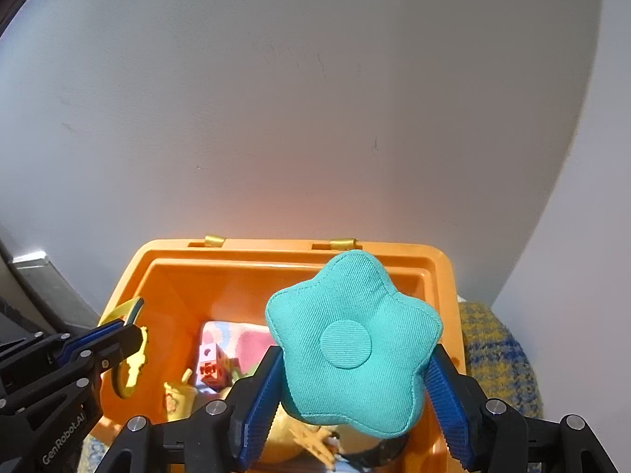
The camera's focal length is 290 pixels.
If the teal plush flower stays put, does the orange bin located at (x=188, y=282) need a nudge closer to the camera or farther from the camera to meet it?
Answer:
closer
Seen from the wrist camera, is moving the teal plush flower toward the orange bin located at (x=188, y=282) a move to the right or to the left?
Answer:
left
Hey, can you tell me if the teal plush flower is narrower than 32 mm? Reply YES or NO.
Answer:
NO
